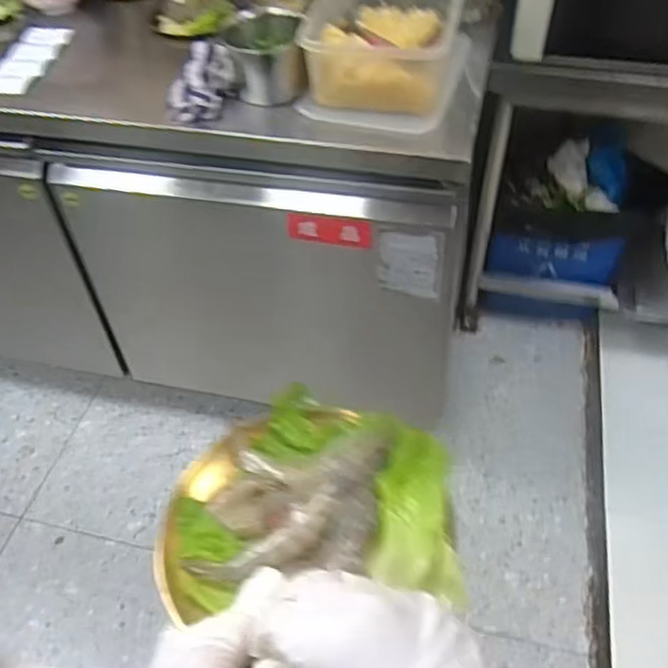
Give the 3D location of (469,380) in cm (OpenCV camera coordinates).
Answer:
(32.6, 11.1, 167.7)

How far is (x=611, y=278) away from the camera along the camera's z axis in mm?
1650

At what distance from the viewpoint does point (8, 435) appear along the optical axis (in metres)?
1.616

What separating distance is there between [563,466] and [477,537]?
27.4cm

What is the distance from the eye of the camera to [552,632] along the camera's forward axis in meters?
1.307

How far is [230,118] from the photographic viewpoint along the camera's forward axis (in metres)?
1.084

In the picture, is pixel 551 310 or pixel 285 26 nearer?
pixel 285 26

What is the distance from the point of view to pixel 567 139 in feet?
5.099

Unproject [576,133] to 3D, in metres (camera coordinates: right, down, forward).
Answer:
(0.546, -0.451, 1.552)

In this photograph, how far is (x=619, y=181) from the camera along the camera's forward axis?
1536mm

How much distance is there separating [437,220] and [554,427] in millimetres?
761

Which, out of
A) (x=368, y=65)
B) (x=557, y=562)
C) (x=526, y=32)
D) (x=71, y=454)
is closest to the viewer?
(x=368, y=65)

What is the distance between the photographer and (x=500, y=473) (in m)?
1.526

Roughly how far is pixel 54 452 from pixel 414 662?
147.5 cm

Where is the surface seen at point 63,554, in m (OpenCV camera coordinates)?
(-0.558, 0.455, 1.440)

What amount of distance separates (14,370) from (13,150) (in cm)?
75.3

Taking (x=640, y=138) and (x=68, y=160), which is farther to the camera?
(x=640, y=138)

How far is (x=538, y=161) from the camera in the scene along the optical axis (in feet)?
4.995

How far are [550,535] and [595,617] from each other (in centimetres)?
17.2

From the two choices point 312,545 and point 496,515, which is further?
point 496,515

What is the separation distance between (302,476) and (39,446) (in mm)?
1369

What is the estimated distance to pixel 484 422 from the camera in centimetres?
161.3

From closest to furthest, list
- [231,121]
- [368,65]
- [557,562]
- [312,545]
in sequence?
[312,545]
[368,65]
[231,121]
[557,562]
